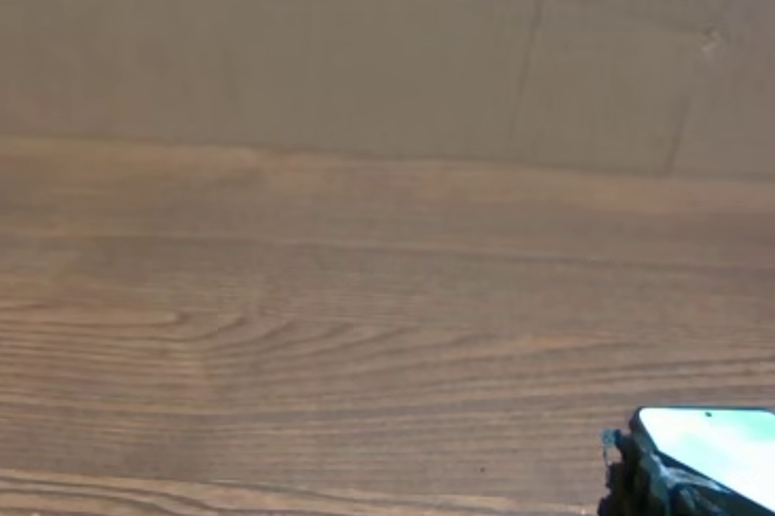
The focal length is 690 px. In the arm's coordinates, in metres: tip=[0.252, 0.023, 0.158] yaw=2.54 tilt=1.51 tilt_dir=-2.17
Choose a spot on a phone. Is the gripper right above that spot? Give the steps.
Phone: pixel (740, 445)
Spot straight below the gripper: below the image
Offset right in the image ≈ 0.225 m
Offset up in the image ≈ 0.168 m
Image right, in the arm's axes = (cos(yaw), sin(yaw)) = (cos(2.54), sin(2.54)) = (-0.824, 0.566)
Image up, in the arm's axes = (-sin(yaw), cos(yaw)) = (-0.566, -0.824)
Move = offset right · image right + offset up · image up = 0.225 · (-0.824, 0.566) + 0.168 · (-0.566, -0.824) = (-0.280, -0.011) m
Goal = tip + move = (0.252, 0.023) + (-0.280, -0.011) = (-0.028, 0.012) m
Length of the move = √((-0.280)² + (-0.011)²) = 0.280 m
Lined up (within 0.02 m)? 0.280 ≥ 0.02, so no
